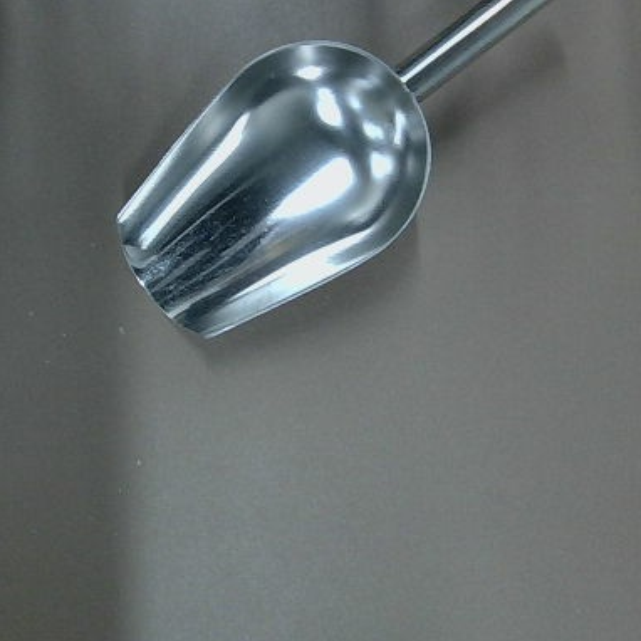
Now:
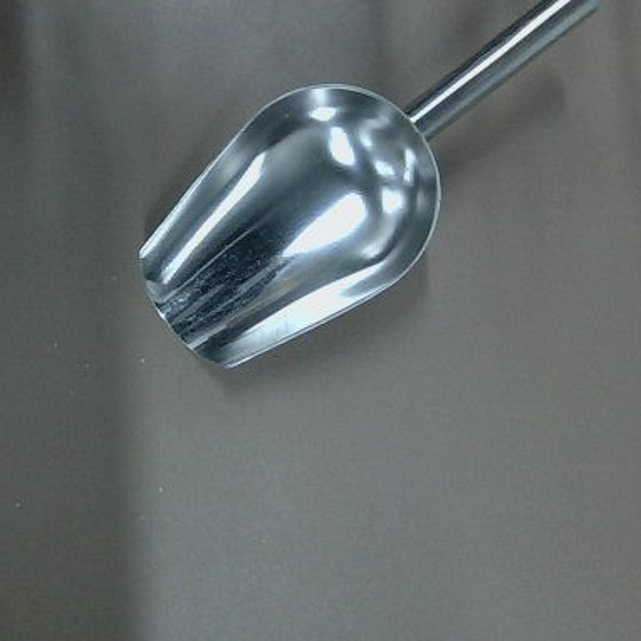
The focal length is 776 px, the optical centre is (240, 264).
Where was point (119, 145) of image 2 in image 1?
[99, 105]
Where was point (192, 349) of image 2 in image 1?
[171, 318]
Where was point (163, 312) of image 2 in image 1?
[142, 279]
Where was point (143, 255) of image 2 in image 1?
[121, 220]
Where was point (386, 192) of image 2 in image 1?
[375, 155]
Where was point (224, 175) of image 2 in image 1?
[206, 135]
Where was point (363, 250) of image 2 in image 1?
[350, 216]
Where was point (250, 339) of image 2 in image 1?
[233, 308]
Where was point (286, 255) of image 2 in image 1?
[270, 221]
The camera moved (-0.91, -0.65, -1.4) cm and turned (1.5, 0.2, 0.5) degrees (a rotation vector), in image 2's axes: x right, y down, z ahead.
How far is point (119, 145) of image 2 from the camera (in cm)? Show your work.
Same point in image 1: (99, 105)
Lens distortion: small
Without the rotation = (99, 105) rotated by (-1.5, -0.2, -0.5) degrees = (96, 127)
Shift in x = 96 - 119 = -23 px
Pixels from centre = 96 - 240 = -144 px
Depth = (focal length * move right - pixels from centre * move ahead) / shift = (776 * (-0.91) - (-144) * (-1.4)) / (-23) = (-706.16 - 201.6) / (-23) = -907.76 / (-23) = 39.5 cm
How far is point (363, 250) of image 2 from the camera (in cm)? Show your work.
Same point in image 1: (350, 216)
Lens distortion: small
Without the rotation = (350, 216) rotated by (-1.5, -0.2, -0.5) degrees = (347, 235)
Shift in x = 347 - 363 = -16 px
Pixels from centre = 347 - 240 = 107 px
Depth = (focal length * move right - pixels from centre * move ahead) / shift = (776 * (-0.91) - 107 * (-1.4)) / (-16) = (-706.16 - (-149.8)) / (-16) = -556.36 / (-16) = 34.8 cm
